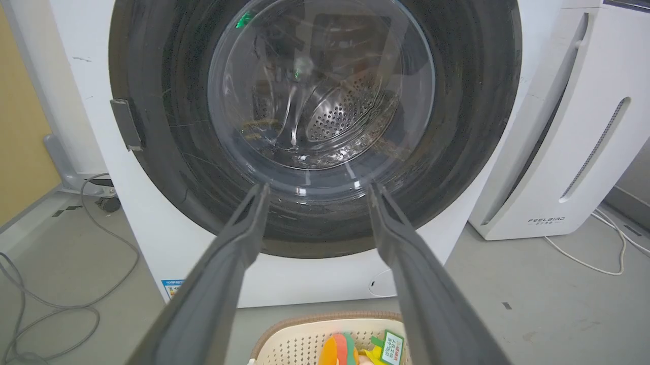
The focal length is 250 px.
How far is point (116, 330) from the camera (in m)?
0.526
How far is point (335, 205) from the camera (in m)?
0.417
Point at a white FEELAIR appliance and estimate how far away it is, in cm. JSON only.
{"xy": [559, 126], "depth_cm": 57.9}
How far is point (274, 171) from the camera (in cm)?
41.2
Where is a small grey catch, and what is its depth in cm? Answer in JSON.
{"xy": [125, 123], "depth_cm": 28.1}
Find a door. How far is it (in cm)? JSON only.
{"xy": [314, 102], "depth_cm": 38.5}
